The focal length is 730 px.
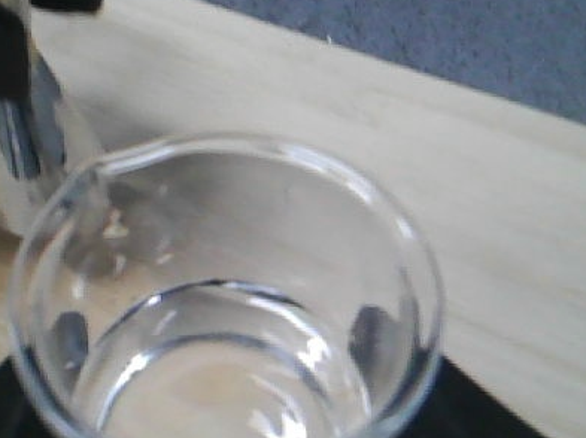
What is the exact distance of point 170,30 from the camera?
303 millimetres

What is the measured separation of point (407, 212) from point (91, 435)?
171 millimetres

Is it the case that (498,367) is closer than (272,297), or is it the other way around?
(272,297)

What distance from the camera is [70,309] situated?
13.3cm

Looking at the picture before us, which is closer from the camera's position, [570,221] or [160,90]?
[570,221]

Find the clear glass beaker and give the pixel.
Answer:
(222,331)

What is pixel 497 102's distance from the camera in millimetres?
284

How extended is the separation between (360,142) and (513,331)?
0.278ft

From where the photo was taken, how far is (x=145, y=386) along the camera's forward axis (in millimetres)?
132

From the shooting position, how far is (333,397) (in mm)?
132

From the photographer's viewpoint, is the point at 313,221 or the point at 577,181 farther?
the point at 577,181

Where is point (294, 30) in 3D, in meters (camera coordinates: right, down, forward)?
(0.001, -0.088, 0.335)

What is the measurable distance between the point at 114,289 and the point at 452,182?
0.15 metres

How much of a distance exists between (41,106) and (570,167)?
7.12 inches

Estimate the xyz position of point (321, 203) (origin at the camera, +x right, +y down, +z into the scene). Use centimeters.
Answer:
(0.6, -0.3, 16.2)

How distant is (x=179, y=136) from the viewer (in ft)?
0.86

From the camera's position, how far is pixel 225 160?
0.15 m

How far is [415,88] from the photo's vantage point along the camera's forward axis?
0.942ft
